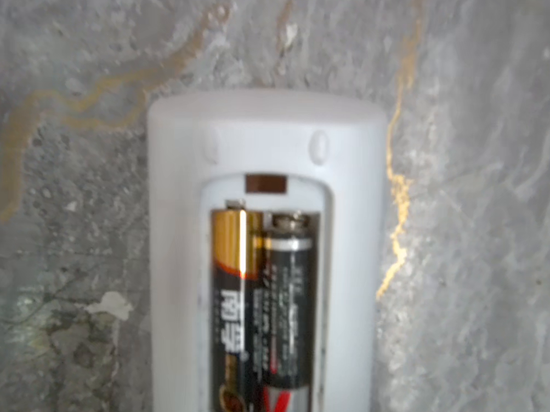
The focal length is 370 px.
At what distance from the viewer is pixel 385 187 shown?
0.300 feet

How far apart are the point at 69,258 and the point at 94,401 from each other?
0.116ft

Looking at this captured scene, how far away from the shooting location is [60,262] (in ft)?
0.296

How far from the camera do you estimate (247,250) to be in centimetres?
7.1

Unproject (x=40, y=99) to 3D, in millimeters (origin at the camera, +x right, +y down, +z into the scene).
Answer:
(-56, -23, 90)

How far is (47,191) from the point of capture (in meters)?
0.090

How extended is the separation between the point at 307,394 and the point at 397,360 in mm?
32

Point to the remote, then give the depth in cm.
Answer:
[266,147], 6.8 cm

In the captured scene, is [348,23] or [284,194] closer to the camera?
[284,194]

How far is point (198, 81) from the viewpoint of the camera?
91 millimetres

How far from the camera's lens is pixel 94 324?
0.090 meters

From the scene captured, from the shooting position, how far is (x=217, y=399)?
72 millimetres

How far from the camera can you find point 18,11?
0.090 meters

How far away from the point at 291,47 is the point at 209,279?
0.054 meters

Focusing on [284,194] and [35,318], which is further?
[35,318]

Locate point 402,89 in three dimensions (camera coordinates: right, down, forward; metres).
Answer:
(0.030, -0.025, 0.091)
